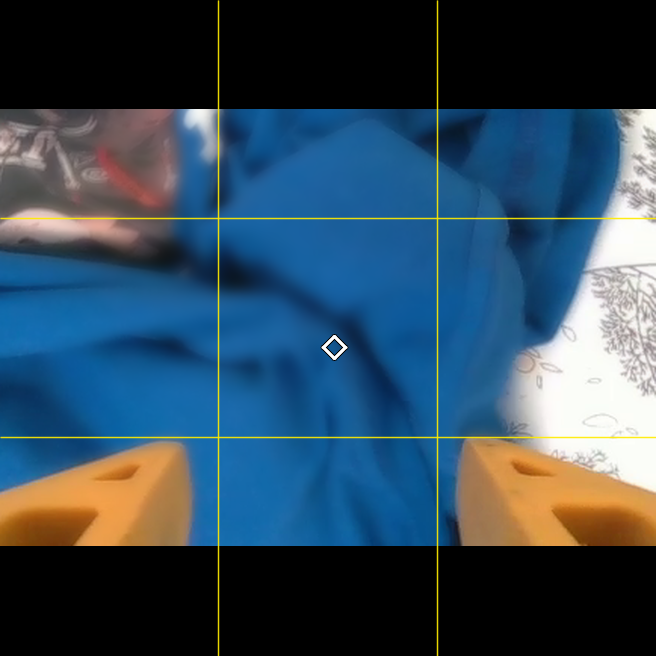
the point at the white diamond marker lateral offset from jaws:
Right 0.2 inches.
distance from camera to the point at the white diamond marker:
8.5 inches.
